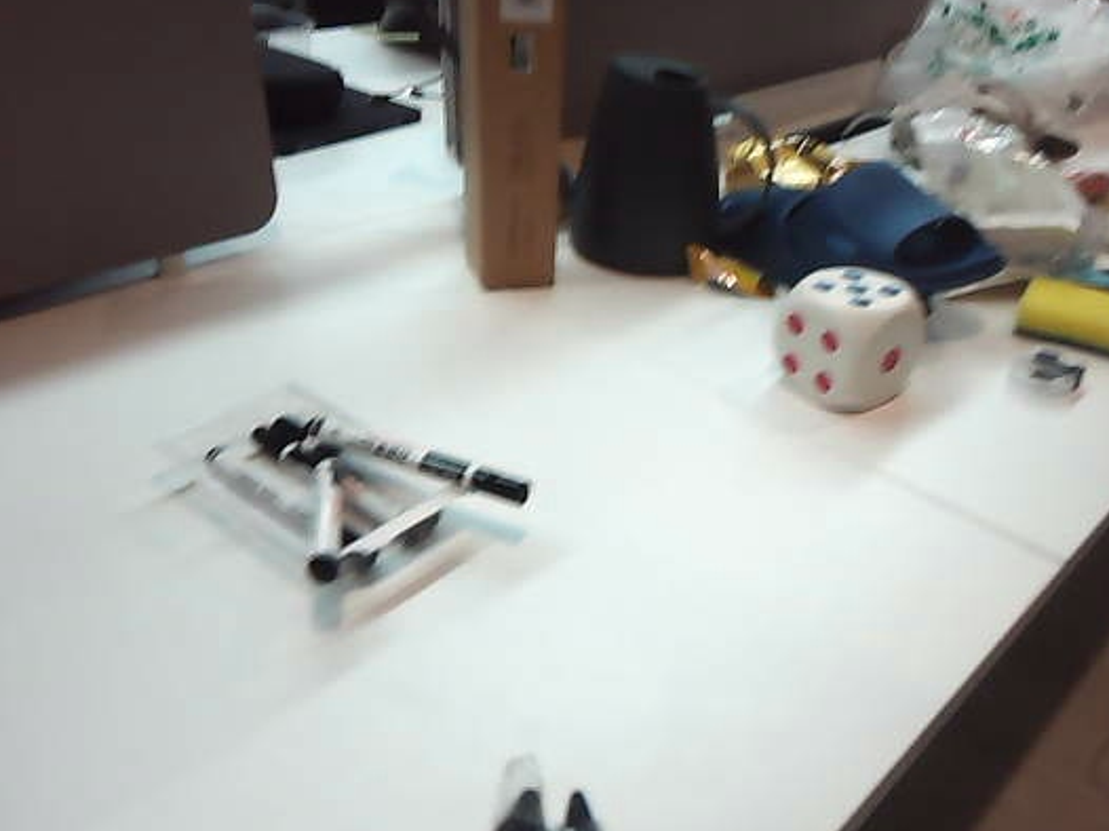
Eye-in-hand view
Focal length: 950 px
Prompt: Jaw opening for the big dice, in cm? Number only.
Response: 11.1

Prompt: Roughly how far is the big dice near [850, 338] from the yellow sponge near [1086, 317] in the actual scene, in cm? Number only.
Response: 26.3

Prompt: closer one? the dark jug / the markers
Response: markers

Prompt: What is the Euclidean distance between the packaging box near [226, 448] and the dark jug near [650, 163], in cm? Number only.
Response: 43.4

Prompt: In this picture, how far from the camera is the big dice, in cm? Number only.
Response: 67.0

